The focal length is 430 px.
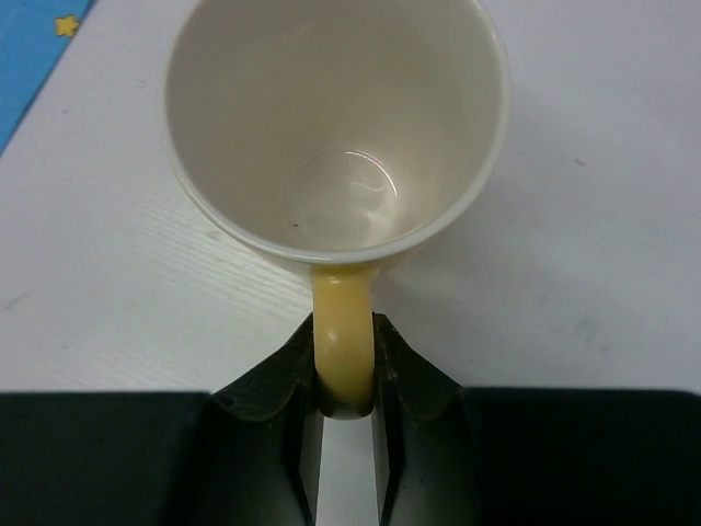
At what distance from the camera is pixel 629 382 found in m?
0.181

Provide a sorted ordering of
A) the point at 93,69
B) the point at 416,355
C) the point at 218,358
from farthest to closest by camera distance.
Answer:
the point at 93,69
the point at 218,358
the point at 416,355

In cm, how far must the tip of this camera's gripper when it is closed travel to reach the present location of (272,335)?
5.2

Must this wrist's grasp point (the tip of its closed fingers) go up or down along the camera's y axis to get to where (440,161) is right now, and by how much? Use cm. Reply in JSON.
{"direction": "up", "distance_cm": 5.2}

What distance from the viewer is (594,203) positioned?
192 mm

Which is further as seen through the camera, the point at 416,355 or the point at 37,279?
the point at 37,279

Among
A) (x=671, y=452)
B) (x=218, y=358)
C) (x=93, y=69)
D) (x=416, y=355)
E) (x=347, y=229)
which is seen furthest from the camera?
(x=93, y=69)

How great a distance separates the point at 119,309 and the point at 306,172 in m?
0.106

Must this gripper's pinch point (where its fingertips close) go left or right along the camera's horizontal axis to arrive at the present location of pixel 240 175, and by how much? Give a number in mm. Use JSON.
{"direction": "left", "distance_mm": 32}

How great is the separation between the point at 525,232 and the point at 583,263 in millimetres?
28

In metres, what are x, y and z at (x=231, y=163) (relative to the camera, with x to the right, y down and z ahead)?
(-0.033, -0.028, 0.125)

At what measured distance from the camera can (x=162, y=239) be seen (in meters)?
0.196

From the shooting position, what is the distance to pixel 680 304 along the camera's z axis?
18.5 centimetres

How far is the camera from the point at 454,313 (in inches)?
7.38

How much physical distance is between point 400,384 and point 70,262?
0.585 ft

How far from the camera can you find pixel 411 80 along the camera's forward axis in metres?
0.131

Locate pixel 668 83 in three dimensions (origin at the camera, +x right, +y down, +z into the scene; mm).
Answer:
(151, -83, 200)

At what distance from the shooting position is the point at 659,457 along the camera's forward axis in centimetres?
3.0

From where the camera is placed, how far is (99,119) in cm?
20.5

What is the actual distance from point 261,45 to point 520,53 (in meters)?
0.140

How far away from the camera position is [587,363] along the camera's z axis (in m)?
0.183

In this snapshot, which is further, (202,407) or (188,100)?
(188,100)

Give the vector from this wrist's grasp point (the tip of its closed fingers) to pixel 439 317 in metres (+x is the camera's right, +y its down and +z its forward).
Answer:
(0.040, 0.003, 0.039)

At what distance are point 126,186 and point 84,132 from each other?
0.036 m

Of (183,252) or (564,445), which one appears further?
(183,252)

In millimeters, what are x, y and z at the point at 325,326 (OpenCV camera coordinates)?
(-5, 16, 107)
